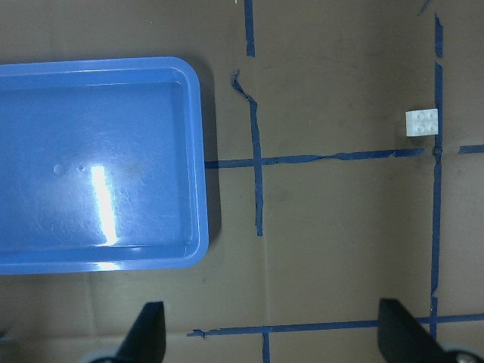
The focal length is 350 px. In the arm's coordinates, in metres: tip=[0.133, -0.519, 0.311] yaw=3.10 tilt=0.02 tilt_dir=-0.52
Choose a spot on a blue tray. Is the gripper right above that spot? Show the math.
Blue tray: pixel (151, 113)
Spot straight below the gripper: (257, 205)
Error right in the image: about -0.135 m
Error up in the image: about 0.123 m
Image right, in the arm's axes = (cos(yaw), sin(yaw)) = (cos(3.10), sin(3.10)) = (-0.999, 0.042)
Image up, in the arm's axes = (-sin(yaw), cos(yaw)) = (-0.042, -0.999)
Move = error right * image right + error up * image up = -0.135 * (-0.999, 0.042) + 0.123 * (-0.042, -0.999) = (0.130, -0.129) m
Goal = tip + move = (0.133, -0.519) + (0.130, -0.129) = (0.263, -0.648) m
Length of the move = sqrt(0.130^2 + (-0.129)^2) = 0.183 m
Lined up (within 0.02 m)? 0.183 >= 0.02, so no
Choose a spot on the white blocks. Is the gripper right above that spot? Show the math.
White blocks: pixel (421, 122)
Spot straight below the gripper: (257, 205)
Error right in the image: about 0.206 m
Error up in the image: about 0.104 m
Image right, in the arm's axes = (cos(yaw), sin(yaw)) = (cos(3.10), sin(3.10)) = (-0.999, 0.042)
Image up, in the arm's axes = (-sin(yaw), cos(yaw)) = (-0.042, -0.999)
Move = error right * image right + error up * image up = 0.206 * (-0.999, 0.042) + 0.104 * (-0.042, -0.999) = (-0.210, -0.095) m
Goal = tip + move = (0.133, -0.519) + (-0.210, -0.095) = (-0.077, -0.614) m
Length of the move = sqrt((-0.210)^2 + (-0.095)^2) = 0.230 m
Lined up (within 0.02 m)? 0.230 >= 0.02, so no
